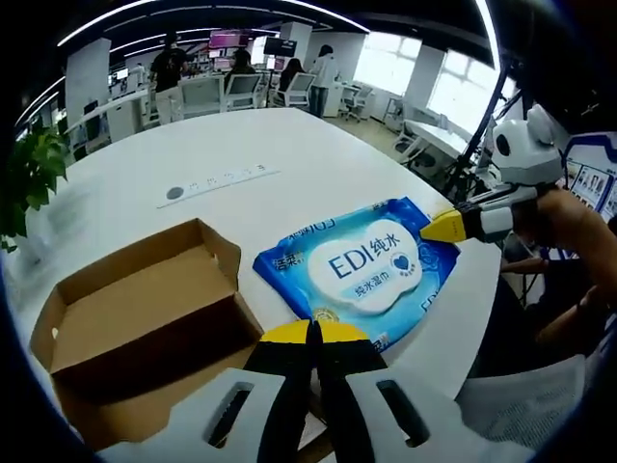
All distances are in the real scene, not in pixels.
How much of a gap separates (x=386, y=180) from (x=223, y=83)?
1.818m

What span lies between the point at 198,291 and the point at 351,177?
0.446 meters

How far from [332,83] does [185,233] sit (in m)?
3.804

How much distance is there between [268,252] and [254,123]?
713mm

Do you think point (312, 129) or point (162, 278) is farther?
point (312, 129)

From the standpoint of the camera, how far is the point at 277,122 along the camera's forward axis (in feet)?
2.424

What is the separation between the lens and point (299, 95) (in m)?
2.547

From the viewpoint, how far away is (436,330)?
9.80 inches

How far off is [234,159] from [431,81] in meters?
4.904

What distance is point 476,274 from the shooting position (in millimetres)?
352

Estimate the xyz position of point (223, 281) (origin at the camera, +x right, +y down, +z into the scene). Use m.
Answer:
(-0.085, 0.048, 0.170)

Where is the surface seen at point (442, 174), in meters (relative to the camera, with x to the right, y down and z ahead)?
(1.512, -0.653, 2.025)

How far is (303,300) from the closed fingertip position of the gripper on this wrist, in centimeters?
1.0

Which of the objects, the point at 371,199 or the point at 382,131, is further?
the point at 382,131

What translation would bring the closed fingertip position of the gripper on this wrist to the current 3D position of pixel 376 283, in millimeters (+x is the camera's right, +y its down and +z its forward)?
(49, -9, 22)

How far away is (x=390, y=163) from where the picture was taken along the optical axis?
650 millimetres

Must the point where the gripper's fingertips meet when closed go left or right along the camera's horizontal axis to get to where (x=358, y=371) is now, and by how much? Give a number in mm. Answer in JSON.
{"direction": "right", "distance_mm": 18}

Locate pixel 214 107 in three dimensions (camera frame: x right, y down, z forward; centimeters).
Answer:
(-98.9, -119.2, 156.3)

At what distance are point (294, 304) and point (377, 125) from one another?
4.937 metres

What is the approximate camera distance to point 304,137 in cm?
65.4

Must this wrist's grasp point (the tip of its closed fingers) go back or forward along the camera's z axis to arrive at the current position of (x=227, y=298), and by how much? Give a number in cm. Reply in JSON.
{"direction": "forward", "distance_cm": 2.6}

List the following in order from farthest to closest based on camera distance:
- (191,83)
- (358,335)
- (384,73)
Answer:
(384,73) > (191,83) > (358,335)

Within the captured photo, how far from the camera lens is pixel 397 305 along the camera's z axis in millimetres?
141

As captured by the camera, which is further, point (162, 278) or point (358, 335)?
point (162, 278)

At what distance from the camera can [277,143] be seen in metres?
0.579

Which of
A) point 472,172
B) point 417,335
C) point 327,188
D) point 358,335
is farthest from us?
point 472,172

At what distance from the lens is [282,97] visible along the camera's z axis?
96.37 inches
